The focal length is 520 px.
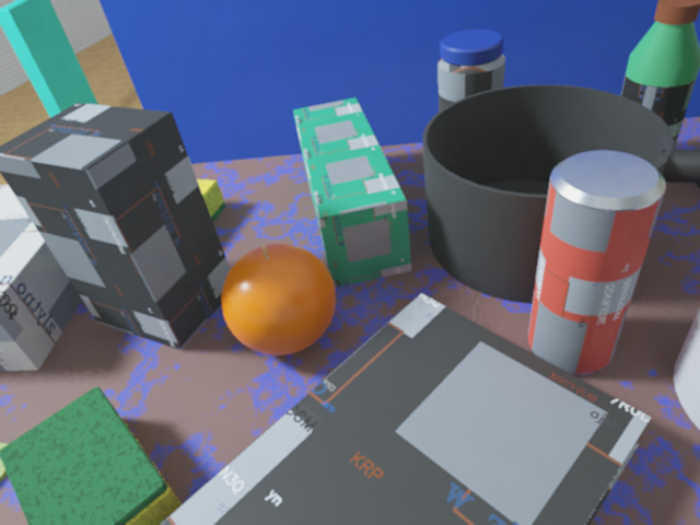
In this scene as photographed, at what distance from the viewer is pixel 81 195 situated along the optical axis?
0.306m

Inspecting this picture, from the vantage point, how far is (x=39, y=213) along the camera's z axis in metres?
0.344

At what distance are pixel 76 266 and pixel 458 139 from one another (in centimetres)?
32.2

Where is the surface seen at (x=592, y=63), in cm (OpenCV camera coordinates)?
(37.4, -30.6, 79.8)

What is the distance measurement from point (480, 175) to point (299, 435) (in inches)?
12.10

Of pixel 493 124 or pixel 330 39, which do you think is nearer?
pixel 493 124

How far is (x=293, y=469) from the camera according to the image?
0.901ft

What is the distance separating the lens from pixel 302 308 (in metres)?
0.330

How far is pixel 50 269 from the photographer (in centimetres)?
41.0

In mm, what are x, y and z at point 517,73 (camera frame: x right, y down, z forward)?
(264, -297, 813)

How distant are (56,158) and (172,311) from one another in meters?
0.125

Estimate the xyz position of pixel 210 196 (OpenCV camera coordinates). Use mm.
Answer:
(-135, -64, 503)

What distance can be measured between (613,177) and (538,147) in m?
0.226

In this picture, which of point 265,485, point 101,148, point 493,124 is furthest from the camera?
point 493,124

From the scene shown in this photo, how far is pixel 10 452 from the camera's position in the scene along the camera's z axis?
297 millimetres

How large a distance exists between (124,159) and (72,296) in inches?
7.24

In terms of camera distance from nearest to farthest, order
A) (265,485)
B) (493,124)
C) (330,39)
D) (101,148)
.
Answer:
(265,485), (101,148), (493,124), (330,39)

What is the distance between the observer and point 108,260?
0.345m

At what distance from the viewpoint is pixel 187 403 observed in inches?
13.82

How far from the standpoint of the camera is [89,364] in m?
0.389

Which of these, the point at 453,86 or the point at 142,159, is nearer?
the point at 142,159

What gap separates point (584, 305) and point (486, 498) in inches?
4.57
